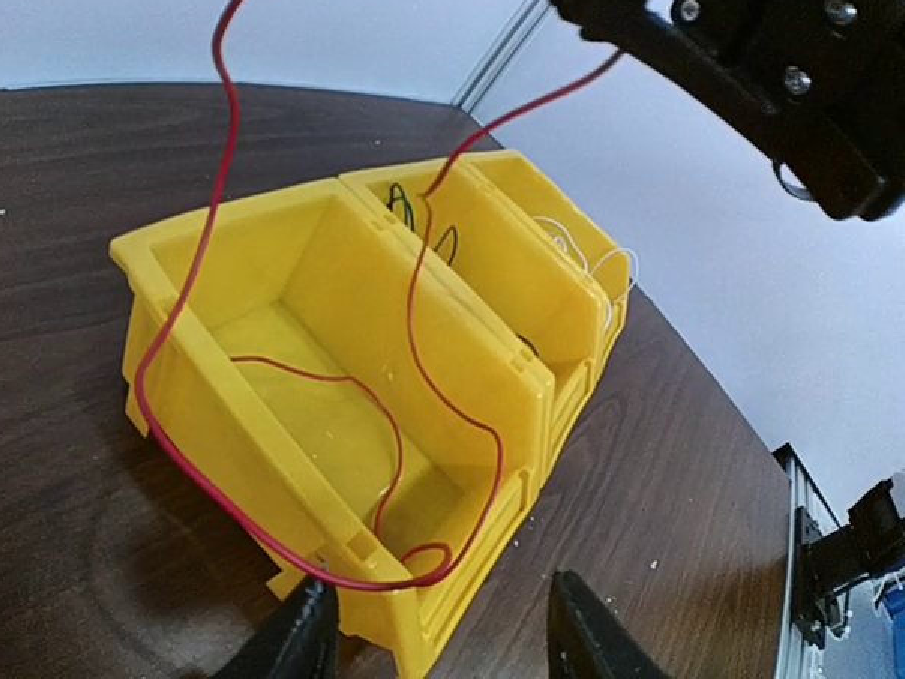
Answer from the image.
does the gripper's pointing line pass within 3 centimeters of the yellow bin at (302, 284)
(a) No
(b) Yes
a
